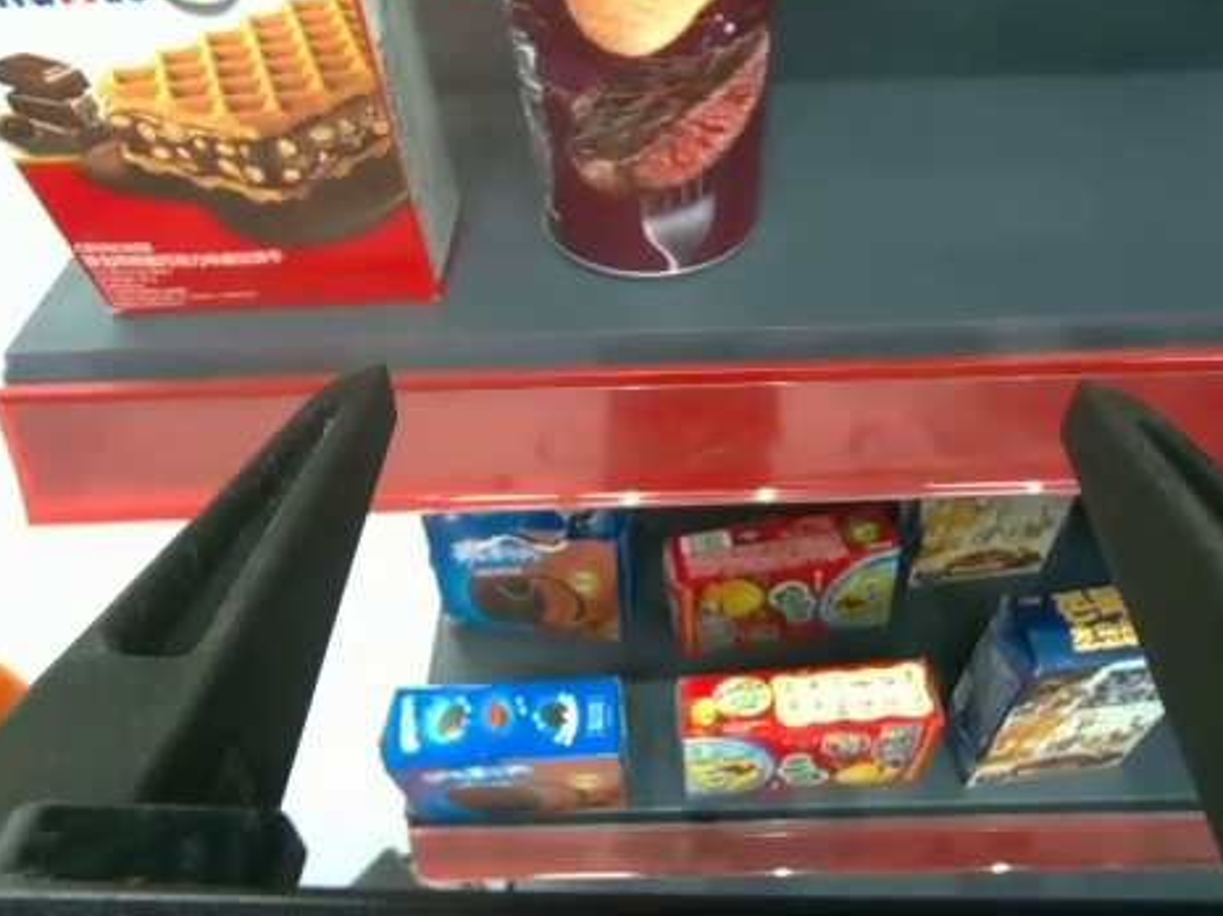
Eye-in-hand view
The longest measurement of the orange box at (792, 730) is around 5.7 in.
